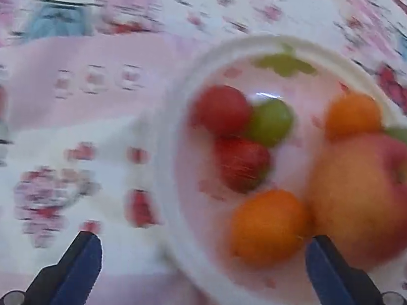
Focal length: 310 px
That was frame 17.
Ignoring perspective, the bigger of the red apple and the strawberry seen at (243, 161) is the red apple.
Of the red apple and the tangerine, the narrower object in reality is the tangerine.
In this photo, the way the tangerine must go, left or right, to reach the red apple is right.
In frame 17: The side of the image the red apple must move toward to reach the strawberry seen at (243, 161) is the left.
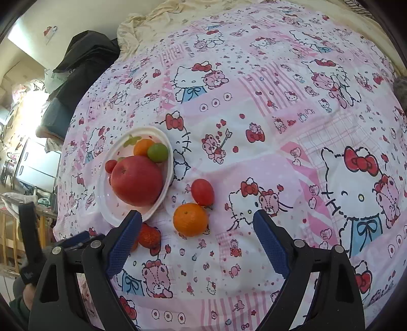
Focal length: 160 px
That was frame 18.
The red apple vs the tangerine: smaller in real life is the tangerine.
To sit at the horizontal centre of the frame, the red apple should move right.
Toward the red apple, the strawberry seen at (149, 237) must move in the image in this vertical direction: up.
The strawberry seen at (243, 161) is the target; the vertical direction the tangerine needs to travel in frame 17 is up.
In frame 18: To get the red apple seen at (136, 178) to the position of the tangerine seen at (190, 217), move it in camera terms 7.6 cm right, 4.4 cm down and 2.9 cm back.
